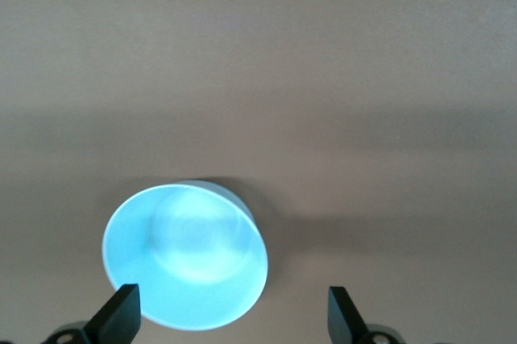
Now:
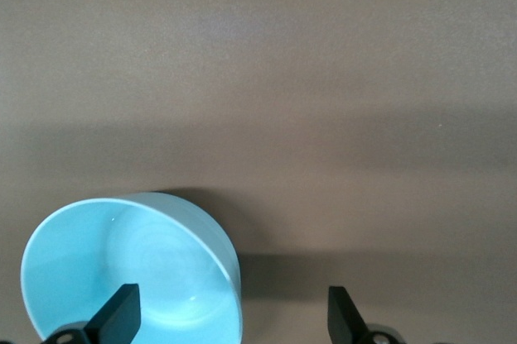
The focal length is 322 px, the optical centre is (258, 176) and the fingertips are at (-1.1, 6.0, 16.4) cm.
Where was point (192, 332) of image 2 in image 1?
[220, 284]
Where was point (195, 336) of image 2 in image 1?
[223, 286]
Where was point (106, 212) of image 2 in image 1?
[162, 191]
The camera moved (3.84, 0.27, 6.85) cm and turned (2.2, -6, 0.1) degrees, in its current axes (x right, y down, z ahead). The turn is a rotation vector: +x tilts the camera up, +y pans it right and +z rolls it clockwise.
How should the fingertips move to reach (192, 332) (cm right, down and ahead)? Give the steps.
In image 1: (220, 284)
Lens distortion: small
With the camera's turn undone = (220, 284) rotated by (-2.2, 6, -0.1) degrees = (254, 297)
Shift in x = 254 - 192 = 62 px
Pixels from centre = 254 - 258 = -4 px
Depth = (focal length × move right - pixels from centre × move ahead) / shift = (322 × 3.84 - (-4) × 6.85) / 62 = (1236.48 - (-27.4)) / 62 = 1263.88 / 62 = 20.4 cm
Right of the camera ≈ -4.2 cm
Down from the camera ≈ 10.1 cm
Offset = (right, down, depth) - fingertips = (-4.2, 10.1, 20.4) - (-1.1, 6.0, 16.4) = (-3.1, 4.1, 4.0) cm
Is that point where the fingertips would close? no
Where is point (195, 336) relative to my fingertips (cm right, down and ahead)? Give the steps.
In image 1: (223, 286)
Lens distortion: small
With the camera's turn undone = (223, 286) rotated by (-2.2, 6, -0.1) degrees = (257, 299)
Shift in x = 257 - 195 = 62 px
Pixels from centre = 257 - 258 = -1 px
Depth = (focal length × move right - pixels from centre × move ahead) / shift = (322 × 3.84 - (-1) × 6.85) / 62 = (1236.48 - (-6.85)) / 62 = 1243.33 / 62 = 20.1 cm
Right of the camera = (x - centre x) × depth / focal length = (195 - 258) × 20.1 / 322 = -3.9 cm
Down from the camera = (y - centre y) × depth / focal length = (336 - 176) × 20.1 / 322 = 10.0 cm
Offset = (right, down, depth) - fingertips = (-3.9, 10.0, 20.1) - (-1.1, 6.0, 16.4) = (-2.8, 4.0, 3.7) cm
Is that point where the fingertips would close? no
